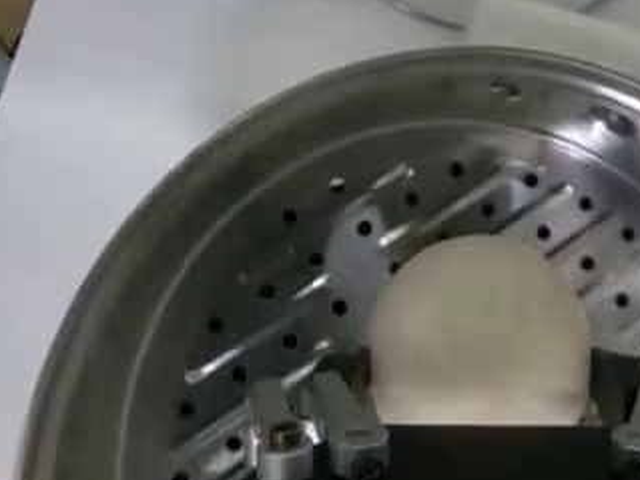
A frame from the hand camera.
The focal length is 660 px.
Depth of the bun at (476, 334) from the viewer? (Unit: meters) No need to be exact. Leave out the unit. 0.21
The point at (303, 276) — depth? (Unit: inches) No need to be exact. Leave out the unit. 12
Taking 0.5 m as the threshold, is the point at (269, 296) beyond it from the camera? no
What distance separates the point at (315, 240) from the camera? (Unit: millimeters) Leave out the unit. 294
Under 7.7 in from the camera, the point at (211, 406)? no
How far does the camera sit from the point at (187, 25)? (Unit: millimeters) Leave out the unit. 466
